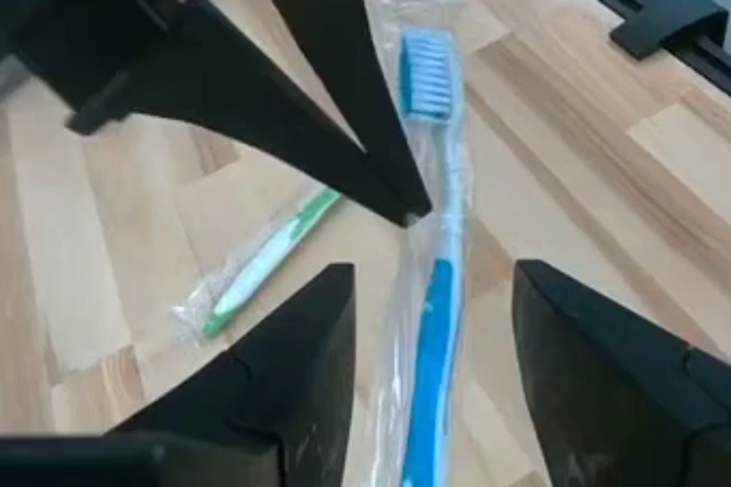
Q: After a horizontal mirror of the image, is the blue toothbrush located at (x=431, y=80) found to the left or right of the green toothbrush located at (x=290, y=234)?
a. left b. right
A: a
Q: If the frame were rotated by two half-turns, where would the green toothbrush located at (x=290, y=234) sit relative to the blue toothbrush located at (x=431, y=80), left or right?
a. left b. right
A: a
